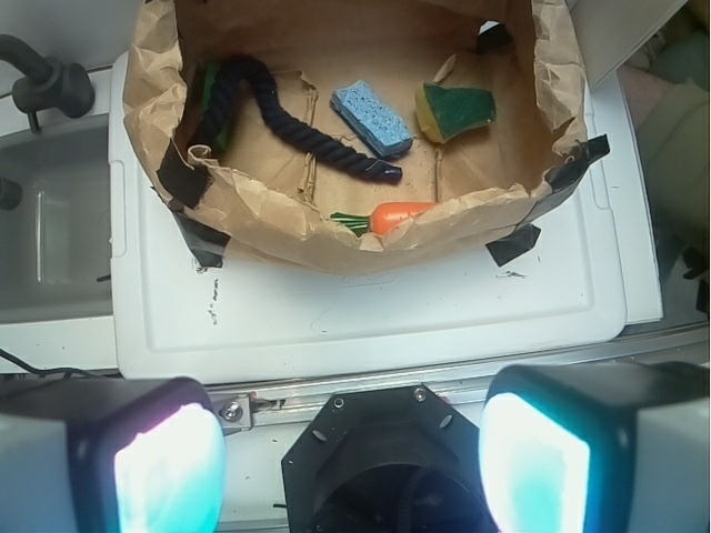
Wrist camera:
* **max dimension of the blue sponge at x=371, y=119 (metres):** 0.070
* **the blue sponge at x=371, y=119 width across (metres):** 0.031
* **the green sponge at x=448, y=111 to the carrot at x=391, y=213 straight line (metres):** 0.085
